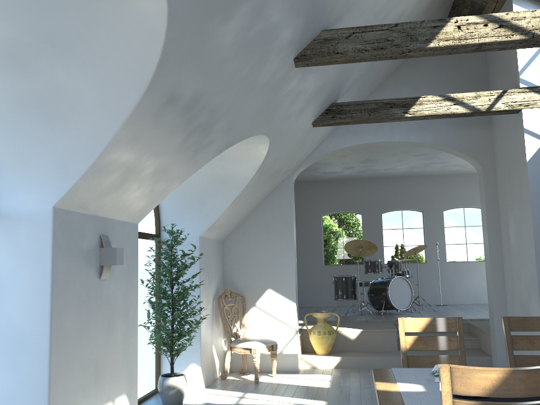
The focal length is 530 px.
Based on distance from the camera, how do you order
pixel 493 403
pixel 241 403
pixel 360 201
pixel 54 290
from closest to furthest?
pixel 493 403 → pixel 54 290 → pixel 241 403 → pixel 360 201

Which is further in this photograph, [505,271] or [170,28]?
[505,271]

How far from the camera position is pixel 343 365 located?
7393mm

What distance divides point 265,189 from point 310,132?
1.04 meters

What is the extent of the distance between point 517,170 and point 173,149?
4250 millimetres

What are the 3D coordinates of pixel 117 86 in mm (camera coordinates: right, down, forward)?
(-881, -671, 3075)

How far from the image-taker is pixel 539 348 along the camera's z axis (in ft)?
12.6

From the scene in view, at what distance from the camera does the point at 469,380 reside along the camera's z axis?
203 centimetres

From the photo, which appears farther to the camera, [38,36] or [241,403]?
[241,403]

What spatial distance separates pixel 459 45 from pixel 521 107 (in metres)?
2.23

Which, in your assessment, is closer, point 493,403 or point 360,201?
point 493,403

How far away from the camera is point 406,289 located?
32.8ft

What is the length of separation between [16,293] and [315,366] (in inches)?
198

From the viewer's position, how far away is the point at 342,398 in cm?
570

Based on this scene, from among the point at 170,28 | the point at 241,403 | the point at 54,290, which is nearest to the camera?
the point at 170,28

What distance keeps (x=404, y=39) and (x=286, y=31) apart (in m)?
1.02

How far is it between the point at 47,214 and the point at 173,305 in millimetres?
2658

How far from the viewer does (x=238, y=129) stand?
4675 mm

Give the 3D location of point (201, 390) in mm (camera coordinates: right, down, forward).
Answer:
(-801, 2196, 6232)

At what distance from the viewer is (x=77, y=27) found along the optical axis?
2.78m

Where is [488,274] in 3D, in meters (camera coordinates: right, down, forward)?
(2.92, 0.96, 7.13)

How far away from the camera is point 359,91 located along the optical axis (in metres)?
6.87

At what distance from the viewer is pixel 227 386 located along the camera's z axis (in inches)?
254
